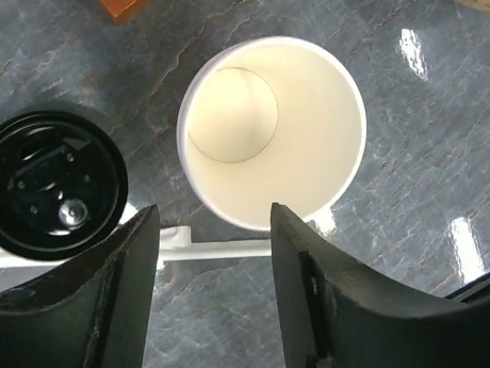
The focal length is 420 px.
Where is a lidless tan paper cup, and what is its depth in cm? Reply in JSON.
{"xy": [272, 124], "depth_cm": 27.9}
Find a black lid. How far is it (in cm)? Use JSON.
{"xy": [47, 175], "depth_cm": 25.9}
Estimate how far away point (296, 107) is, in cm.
24.7
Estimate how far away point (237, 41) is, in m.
0.28
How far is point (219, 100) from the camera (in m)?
0.27
